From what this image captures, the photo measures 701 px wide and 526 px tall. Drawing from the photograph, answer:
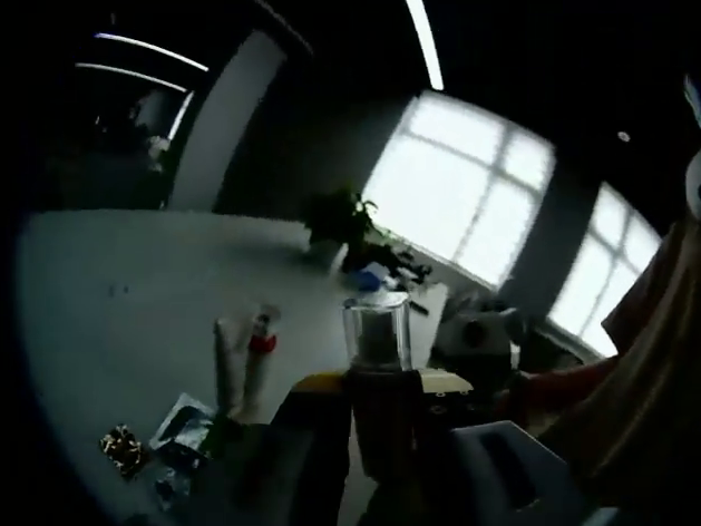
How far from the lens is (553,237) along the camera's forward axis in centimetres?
160.9

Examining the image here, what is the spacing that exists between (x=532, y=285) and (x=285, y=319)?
219.4 cm

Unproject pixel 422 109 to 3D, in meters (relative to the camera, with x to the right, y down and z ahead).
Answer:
(0.754, -1.701, 2.121)

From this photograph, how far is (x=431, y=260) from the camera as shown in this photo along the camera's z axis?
7.066ft

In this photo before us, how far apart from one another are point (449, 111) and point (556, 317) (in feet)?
7.873

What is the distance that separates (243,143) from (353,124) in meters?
1.443

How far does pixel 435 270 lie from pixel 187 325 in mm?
2087

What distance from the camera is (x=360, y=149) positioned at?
95.74 inches

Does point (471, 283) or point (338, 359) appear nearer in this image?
point (338, 359)

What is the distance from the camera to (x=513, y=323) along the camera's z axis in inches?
8.20

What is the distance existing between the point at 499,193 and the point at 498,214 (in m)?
0.212

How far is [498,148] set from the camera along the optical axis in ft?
5.983

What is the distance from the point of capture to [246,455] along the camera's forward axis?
46 millimetres

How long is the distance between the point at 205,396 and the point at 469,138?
2.641m

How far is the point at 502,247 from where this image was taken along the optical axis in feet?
6.200

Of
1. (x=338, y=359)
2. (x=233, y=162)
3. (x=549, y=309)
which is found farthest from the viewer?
(x=233, y=162)

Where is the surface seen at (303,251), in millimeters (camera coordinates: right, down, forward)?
(-226, -57, 1130)

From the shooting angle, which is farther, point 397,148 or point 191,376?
point 397,148

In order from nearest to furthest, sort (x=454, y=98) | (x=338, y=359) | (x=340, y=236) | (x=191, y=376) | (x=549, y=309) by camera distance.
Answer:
1. (x=191, y=376)
2. (x=338, y=359)
3. (x=340, y=236)
4. (x=549, y=309)
5. (x=454, y=98)

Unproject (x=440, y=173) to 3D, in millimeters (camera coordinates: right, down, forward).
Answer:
(878, -900, 2108)

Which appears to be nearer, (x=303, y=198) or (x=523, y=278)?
(x=523, y=278)

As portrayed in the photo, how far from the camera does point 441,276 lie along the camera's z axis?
210.6cm

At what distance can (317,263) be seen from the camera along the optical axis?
1.051m
